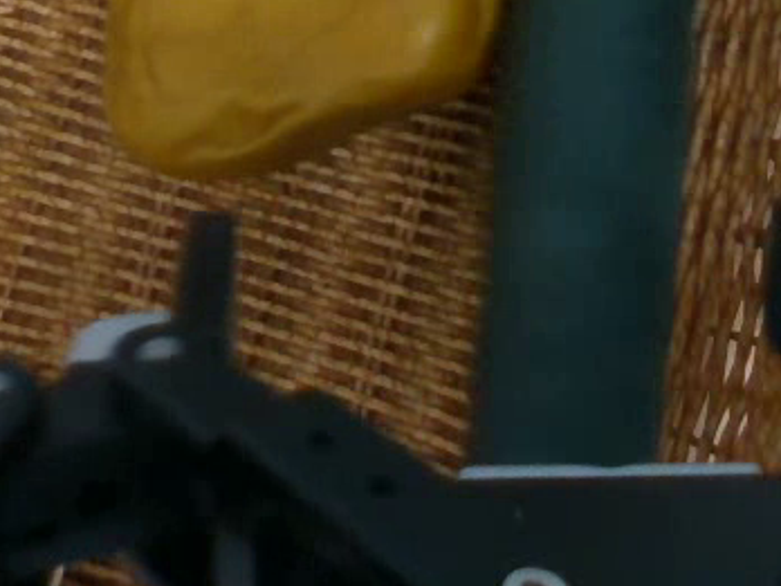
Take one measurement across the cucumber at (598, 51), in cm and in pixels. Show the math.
Physical size ≈ 3.8 cm
Edge pixels: (511, 41), (689, 62)
Size in the image = √((689 − 511)² + (62 − 41)²) = 179 px
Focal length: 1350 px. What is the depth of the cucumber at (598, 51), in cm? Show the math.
Depth = focal length × physical size / size in the image = 1350 × 3.8 / 179 = 28.7 cm
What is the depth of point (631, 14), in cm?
28.5
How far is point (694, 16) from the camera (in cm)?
30.3
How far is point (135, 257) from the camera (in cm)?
33.8
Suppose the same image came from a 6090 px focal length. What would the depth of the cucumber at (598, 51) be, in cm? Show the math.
Depth = focal length × physical size / size in the image = 6090 × 3.8 / 179 = 129.3 cm
